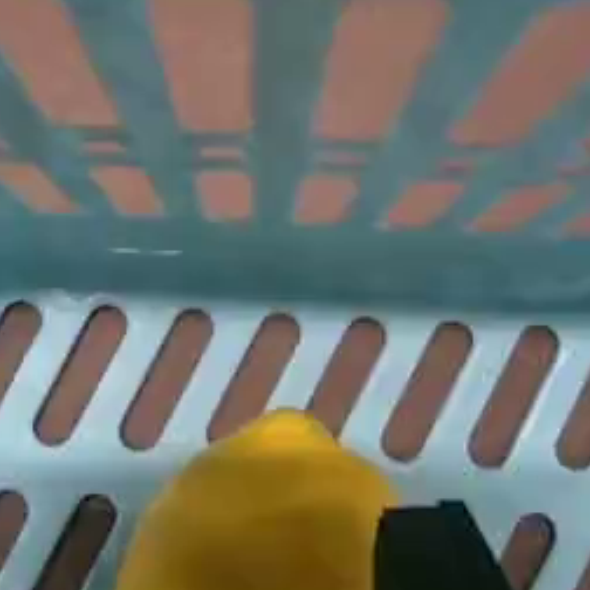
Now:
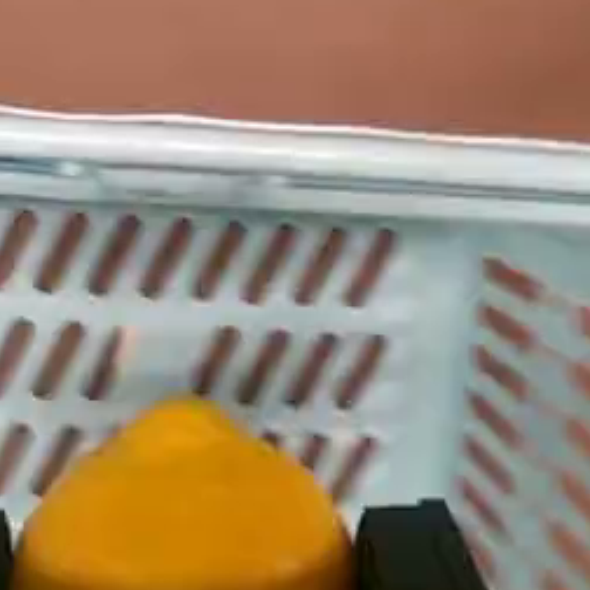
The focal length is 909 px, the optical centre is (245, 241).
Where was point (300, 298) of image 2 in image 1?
[572, 454]
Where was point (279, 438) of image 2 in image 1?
out of view
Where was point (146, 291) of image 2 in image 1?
hidden
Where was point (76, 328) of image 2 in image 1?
hidden
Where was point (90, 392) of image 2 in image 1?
out of view
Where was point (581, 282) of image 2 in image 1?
out of view
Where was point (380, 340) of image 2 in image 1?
out of view
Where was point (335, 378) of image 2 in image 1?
out of view
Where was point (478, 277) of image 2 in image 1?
out of view
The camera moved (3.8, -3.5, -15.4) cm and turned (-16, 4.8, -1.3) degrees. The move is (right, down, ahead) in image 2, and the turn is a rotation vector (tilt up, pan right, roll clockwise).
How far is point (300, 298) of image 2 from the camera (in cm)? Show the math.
In image 1: (572, 454)
Lens distortion: small
Corrected for the turn = (572, 454) rotated by (16, -4.8, 1.3) degrees = (479, 200)
Disparity in x = 479 - 300 = 179 px
Pixels from centre = 479 - 245 = 234 px
Depth = (focal length × move right - pixels from centre × move ahead) / disparity = (909 × 3.8 - 234 × (-15.4)) / 179 = (3454.2 - (-3603.6)) / 179 = 7057.8 / 179 = 39.4 cm
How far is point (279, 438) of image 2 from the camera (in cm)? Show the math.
In image 1: out of view, so can't triangulate
Depth ≈ 40.3 cm
